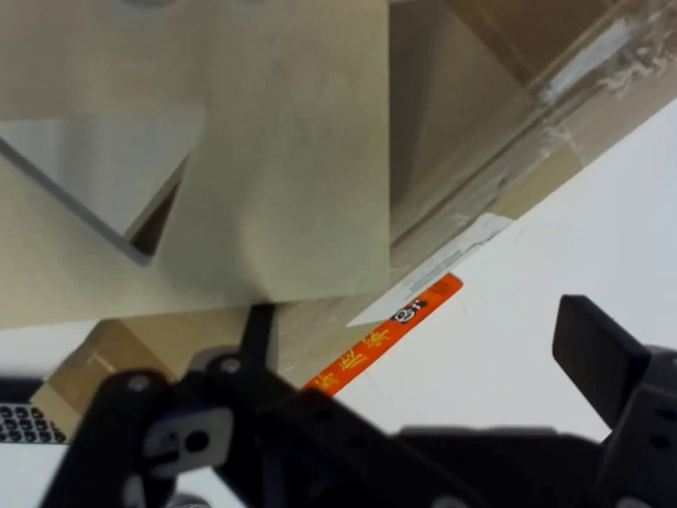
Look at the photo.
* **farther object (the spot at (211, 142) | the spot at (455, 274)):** The spot at (455, 274).
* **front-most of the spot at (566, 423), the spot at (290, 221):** The spot at (290, 221).
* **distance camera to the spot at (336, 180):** 12.8 centimeters.
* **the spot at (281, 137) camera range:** 11.9 centimeters.
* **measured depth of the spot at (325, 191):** 12.9 centimeters.
